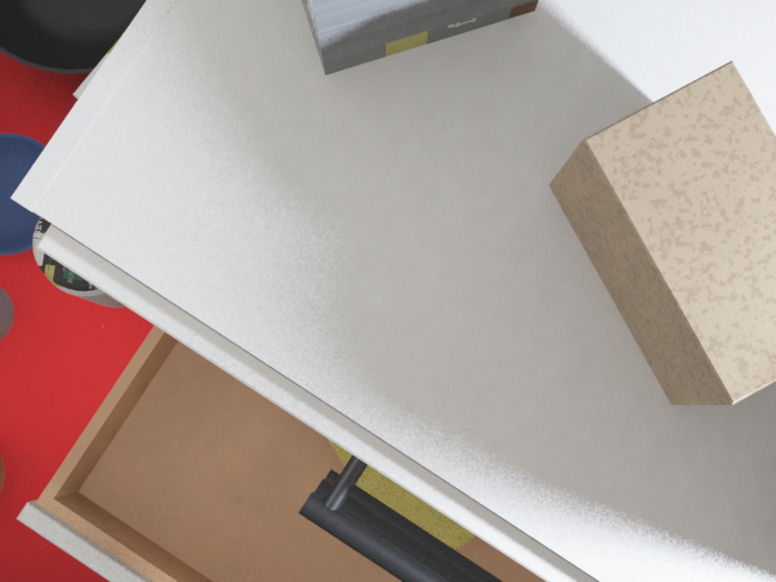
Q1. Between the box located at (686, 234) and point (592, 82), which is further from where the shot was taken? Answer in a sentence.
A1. Comparing point (592, 82) with the box located at (686, 234), the object at greater depth is point (592, 82).

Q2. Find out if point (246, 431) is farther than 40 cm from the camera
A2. yes

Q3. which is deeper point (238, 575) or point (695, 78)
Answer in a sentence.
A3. In terms of distance to the camera, between point (238, 575) and point (695, 78) the larger belongs to point (238, 575).

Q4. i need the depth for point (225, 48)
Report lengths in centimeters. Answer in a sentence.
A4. From the look of it, point (225, 48) is 47 cm from the camera.

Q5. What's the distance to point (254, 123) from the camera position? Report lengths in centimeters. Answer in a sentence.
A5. Point (254, 123) sits 47 cm from the camera.

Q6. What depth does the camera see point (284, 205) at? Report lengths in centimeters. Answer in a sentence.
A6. The camera is separated from point (284, 205) by 46 cm.

